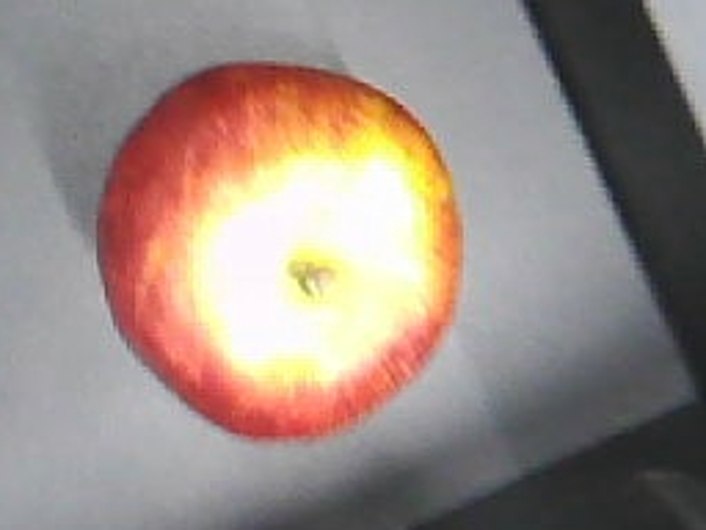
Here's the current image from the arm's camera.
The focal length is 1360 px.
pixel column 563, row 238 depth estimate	32.5 centimeters.
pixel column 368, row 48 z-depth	31.2 centimeters.
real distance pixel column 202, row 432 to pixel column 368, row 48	9.6 centimeters.
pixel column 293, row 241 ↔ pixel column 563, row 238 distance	10.3 centimeters.
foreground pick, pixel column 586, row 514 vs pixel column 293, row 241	Pixel column 293, row 241.
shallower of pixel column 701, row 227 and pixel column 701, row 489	Pixel column 701, row 489.
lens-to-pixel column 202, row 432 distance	31.9 centimeters.
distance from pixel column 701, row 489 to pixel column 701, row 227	16.9 centimeters.
